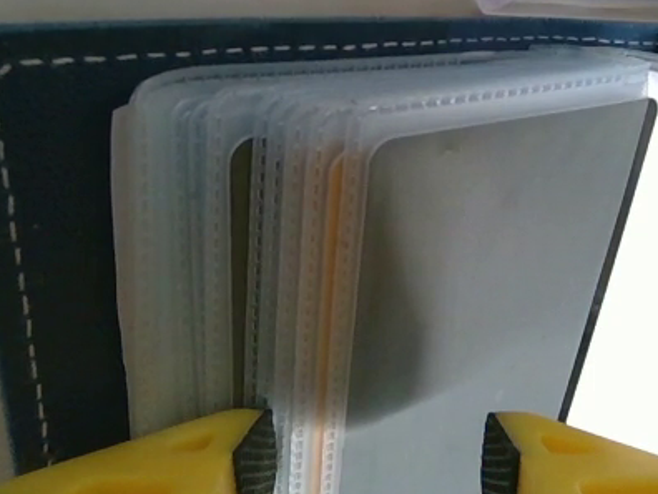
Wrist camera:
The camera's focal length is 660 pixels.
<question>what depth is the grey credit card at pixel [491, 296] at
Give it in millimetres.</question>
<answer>It's 97 mm away.</answer>
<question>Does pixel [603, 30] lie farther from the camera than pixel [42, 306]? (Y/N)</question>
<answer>Y</answer>
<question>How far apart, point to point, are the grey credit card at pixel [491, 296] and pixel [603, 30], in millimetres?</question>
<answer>It comes to 50 mm.</answer>
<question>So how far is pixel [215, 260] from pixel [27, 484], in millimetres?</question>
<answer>Best guess: 30 mm.</answer>
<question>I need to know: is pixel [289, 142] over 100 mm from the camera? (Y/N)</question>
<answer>N</answer>
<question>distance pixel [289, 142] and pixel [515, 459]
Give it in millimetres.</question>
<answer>Best guess: 45 mm.</answer>
